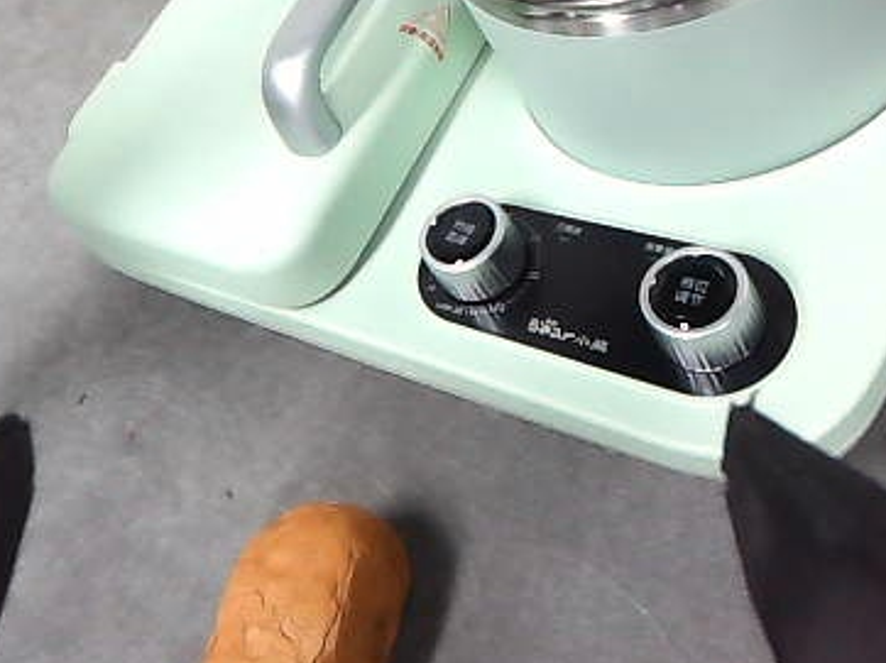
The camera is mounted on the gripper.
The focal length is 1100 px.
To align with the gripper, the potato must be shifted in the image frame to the right.
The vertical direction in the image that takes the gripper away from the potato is up.
